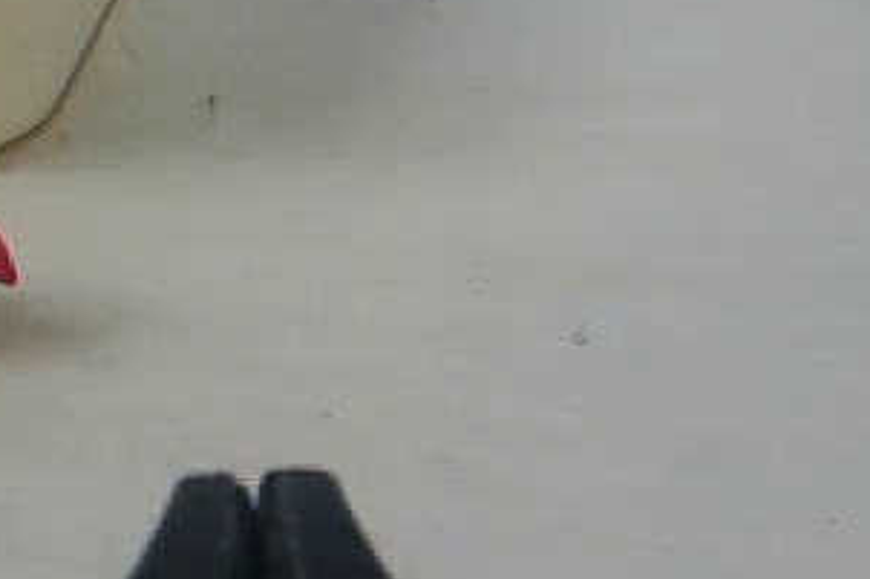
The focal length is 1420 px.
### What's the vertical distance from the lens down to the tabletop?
10.5 in

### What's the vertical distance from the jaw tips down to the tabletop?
6.9 in

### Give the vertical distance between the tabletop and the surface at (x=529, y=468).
0.0 in

